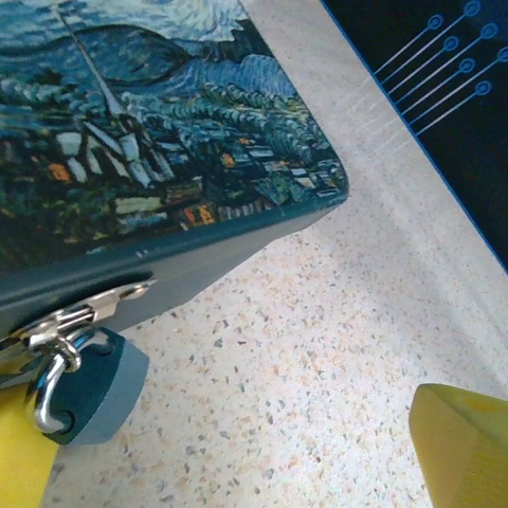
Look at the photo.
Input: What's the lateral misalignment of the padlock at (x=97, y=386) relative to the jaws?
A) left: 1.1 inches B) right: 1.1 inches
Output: A)
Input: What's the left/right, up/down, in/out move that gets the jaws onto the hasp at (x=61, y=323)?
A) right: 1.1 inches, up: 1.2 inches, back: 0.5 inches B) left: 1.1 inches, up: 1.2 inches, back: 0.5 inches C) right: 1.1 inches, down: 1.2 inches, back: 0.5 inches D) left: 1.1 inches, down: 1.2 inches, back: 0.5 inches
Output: B)
